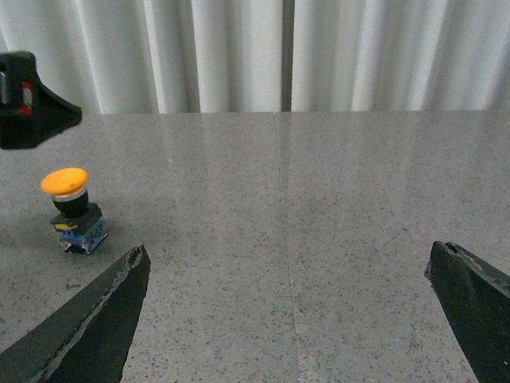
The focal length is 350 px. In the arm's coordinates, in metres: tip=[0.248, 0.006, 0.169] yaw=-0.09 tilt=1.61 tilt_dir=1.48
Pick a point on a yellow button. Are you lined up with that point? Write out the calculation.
Yellow button: at (71, 210)
Where the gripper would land, going straight down: below the picture
Gap right in the picture: about -0.172 m
Gap up in the picture: about 0.181 m
Picture right, in the arm's axes = (cos(yaw), sin(yaw)) = (cos(-0.09), sin(-0.09)) = (0.996, -0.090)
Picture up, in the arm's axes = (-sin(yaw), cos(yaw)) = (0.090, 0.996)
Move = gap right * picture right + gap up * picture up = -0.172 * (0.996, -0.090) + 0.181 * (0.090, 0.996) = (-0.155, 0.196) m
New position = tip + move = (0.248, 0.006) + (-0.155, 0.196) = (0.093, 0.202) m
Length of the move = sqrt((-0.155)^2 + 0.196^2) = 0.250 m
Lined up (within 0.02 m)? 0.250 >= 0.02, so no
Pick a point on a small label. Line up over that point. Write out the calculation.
Small label: at (26, 95)
Where the gripper would land, going straight down: below the picture
Gap right in the picture: about -0.173 m
Gap up in the picture: about 0.173 m
Picture right, in the arm's axes = (cos(yaw), sin(yaw)) = (cos(-0.09), sin(-0.09)) = (0.996, -0.090)
Picture up, in the arm's axes = (-sin(yaw), cos(yaw)) = (0.090, 0.996)
Move = gap right * picture right + gap up * picture up = -0.173 * (0.996, -0.090) + 0.173 * (0.090, 0.996) = (-0.157, 0.188) m
New position = tip + move = (0.248, 0.006) + (-0.157, 0.188) = (0.091, 0.194) m
Length of the move = sqrt((-0.157)^2 + 0.188^2) = 0.245 m
Lined up before the move (within 0.02 m)? 0.245 >= 0.02, so no
